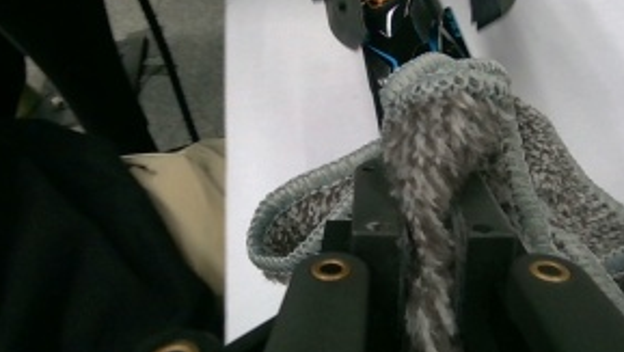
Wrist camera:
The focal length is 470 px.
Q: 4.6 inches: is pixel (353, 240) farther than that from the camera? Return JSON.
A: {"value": false}
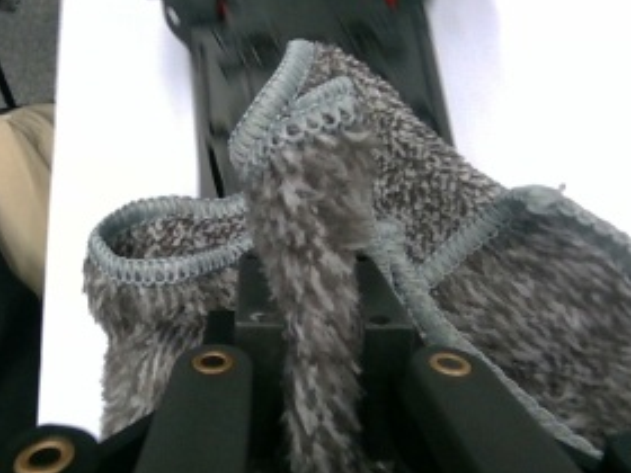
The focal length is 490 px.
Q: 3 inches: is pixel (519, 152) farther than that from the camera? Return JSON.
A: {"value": true}
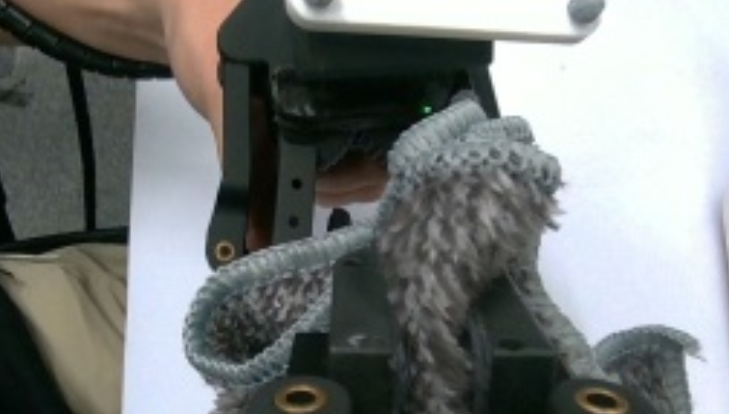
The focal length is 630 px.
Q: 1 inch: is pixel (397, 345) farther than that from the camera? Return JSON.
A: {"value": true}
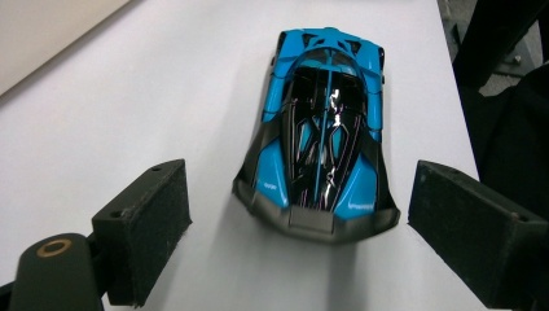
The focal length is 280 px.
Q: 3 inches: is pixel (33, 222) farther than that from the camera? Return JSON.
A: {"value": true}
